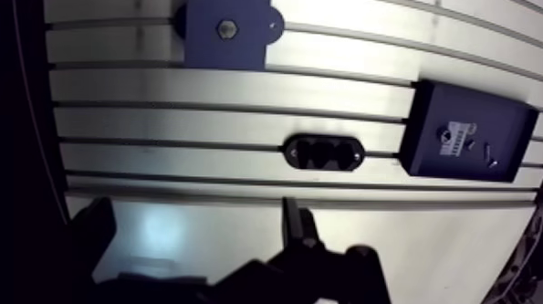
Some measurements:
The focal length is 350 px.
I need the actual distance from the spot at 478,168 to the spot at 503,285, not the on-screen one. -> Estimated: 35.6 centimeters.
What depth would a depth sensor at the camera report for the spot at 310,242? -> About 12.3 centimeters from the camera.
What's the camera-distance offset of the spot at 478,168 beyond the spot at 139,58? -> 10.0 centimeters behind.
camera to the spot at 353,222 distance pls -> Looks like 48.3 centimeters.
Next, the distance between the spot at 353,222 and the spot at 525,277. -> Approximately 217.2 centimeters.
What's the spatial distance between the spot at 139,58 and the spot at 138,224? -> My estimate is 22.6 centimeters.
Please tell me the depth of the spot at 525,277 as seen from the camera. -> I'd estimate 177.2 centimeters.
